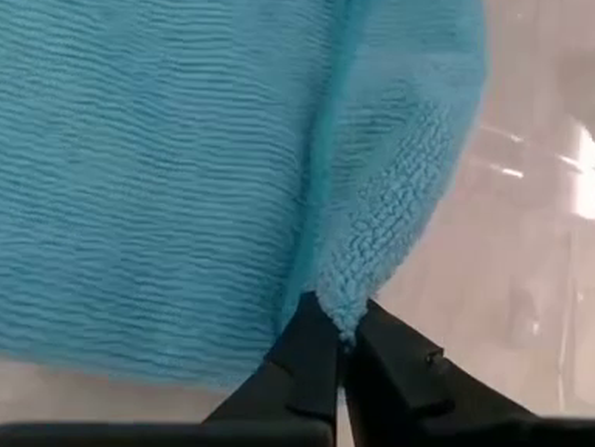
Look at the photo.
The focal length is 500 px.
Q1. Q: distance between the spot at (44, 320) and the spot at (544, 404)? I need it in metres.
A1. 0.149 m

Q2. Please report the distance between the lens and the spot at (397, 65). I need it in metres.
A2. 0.128 m

Q3. What depth does the camera see the spot at (340, 81) at? I need it in metres.
A3. 0.135 m

Q4. The spot at (44, 320) vs the spot at (544, 404): is the first one nearer the camera?
A4. Yep

Q5. what is distance of the spot at (189, 205) to the camera
I need it in metres.
A5. 0.121 m

Q6. Can you tell how far the spot at (479, 331) is from the camera? I need it in metres.
A6. 0.155 m

Q7. How far does the spot at (516, 384) lie from the point of view of this shot? I need it in metres.
A7. 0.157 m

Q8. How far is the spot at (516, 384) away from the spot at (340, 81)? I need it in metres.
A8. 0.108 m

